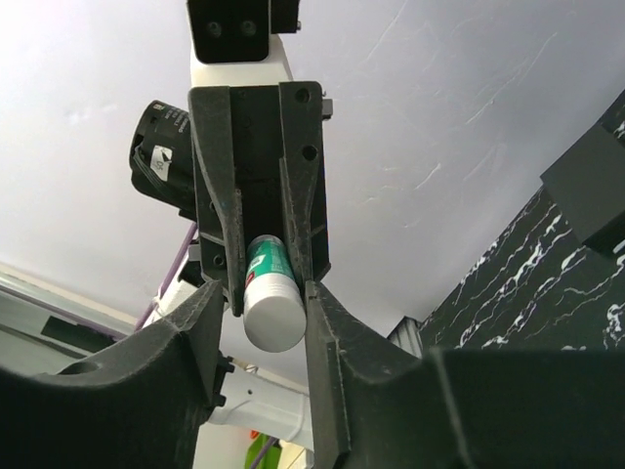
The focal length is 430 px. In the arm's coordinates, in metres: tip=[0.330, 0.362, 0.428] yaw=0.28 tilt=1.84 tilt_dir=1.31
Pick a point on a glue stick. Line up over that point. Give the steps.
Glue stick: pixel (274, 312)
Spot straight below the gripper: (260, 288)
Error right in the image ≈ 0.001 m
Error up in the image ≈ -0.017 m
Image right, in the arm's axes = (cos(yaw), sin(yaw)) = (cos(0.28), sin(0.28)) = (0.961, 0.276)
Image up, in the arm's axes = (-sin(yaw), cos(yaw)) = (-0.276, 0.961)
Move = error right * image right + error up * image up = 0.001 * (0.961, 0.276) + (-0.017) * (-0.276, 0.961) = (0.006, -0.016) m
Goal = tip + move = (0.330, 0.362) + (0.006, -0.016) = (0.336, 0.346) m
Length of the move = sqrt(0.006^2 + (-0.016)^2) = 0.017 m
Already lined up (within 0.02 m)? 0.017 < 0.02, so yes
